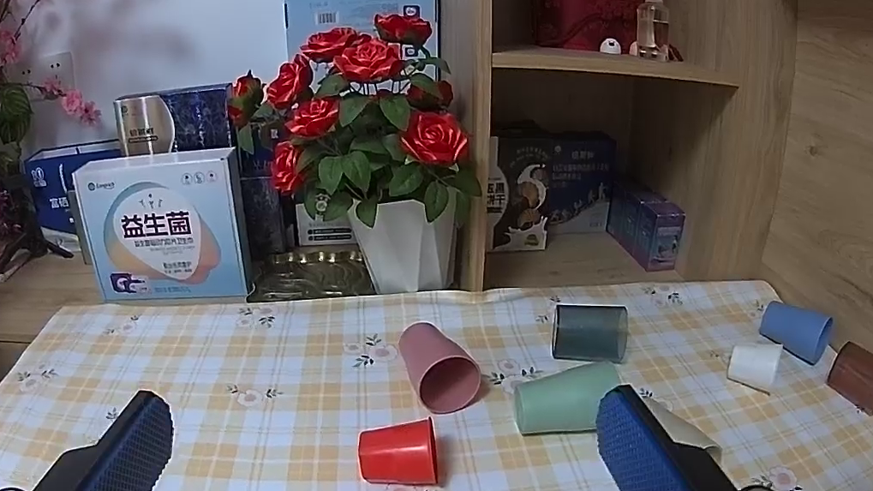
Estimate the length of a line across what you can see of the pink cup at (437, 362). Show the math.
Actual size ~ 11.0 cm
Opposite edges: (416, 323), (462, 407)
Size in the image = sqrt((462 - 416)**2 + (407 - 323)**2) = 96 px
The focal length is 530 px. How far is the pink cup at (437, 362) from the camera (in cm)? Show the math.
Distance from the camera = focal length * actual size / size in the image = 530 * 11.0 / 96 = 60.7 cm
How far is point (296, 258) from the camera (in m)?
0.97
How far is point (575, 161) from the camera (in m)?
0.98
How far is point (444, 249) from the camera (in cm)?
76.6
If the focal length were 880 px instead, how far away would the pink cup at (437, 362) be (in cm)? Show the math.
Distance from the camera = focal length * actual size / size in the image = 880 * 11.0 / 96 = 100.8 cm
